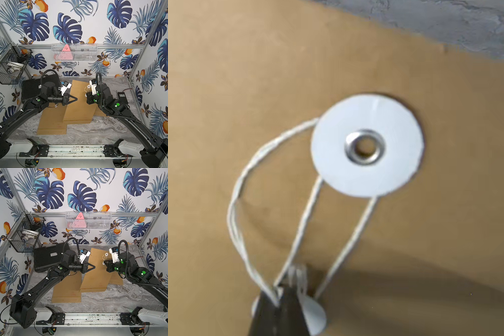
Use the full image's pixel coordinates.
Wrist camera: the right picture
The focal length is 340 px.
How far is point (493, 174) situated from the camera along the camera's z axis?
0.080 metres

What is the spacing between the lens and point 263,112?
0.075 meters

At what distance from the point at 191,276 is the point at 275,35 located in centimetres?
7.8

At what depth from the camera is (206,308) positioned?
11.5 cm

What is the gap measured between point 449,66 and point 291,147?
0.122 feet

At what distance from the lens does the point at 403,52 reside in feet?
0.221

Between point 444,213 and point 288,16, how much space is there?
0.182 ft

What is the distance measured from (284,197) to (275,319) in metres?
0.026

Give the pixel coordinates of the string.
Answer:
(302,222)

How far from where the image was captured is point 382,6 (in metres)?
0.558

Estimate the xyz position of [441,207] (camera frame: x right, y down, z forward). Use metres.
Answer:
(0.024, 0.008, 0.086)

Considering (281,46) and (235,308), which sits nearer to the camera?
(281,46)

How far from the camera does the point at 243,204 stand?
0.090 m

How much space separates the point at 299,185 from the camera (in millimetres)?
85

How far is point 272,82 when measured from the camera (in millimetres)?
72

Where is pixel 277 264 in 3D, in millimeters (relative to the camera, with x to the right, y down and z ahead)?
(-18, 25, 100)

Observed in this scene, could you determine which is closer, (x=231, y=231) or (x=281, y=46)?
(x=281, y=46)
